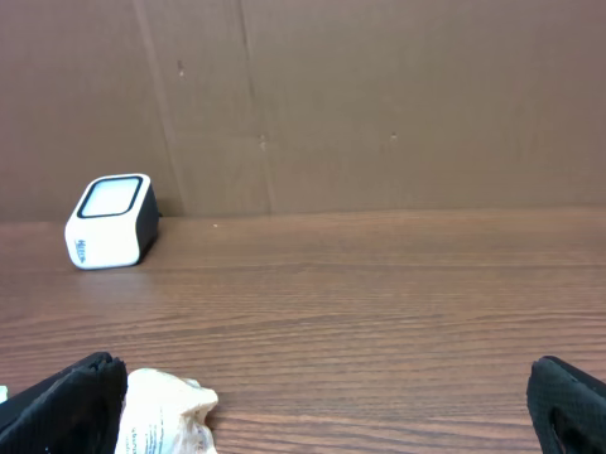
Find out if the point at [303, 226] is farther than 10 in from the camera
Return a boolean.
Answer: true
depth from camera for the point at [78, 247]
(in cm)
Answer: It's roughly 53 cm from the lens.
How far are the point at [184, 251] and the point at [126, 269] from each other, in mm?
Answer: Best guess: 74 mm.
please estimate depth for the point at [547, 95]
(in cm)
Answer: I'd say 51 cm.
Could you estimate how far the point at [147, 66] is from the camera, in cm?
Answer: Approximately 59 cm.
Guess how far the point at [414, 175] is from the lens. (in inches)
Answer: The depth is 23 in.
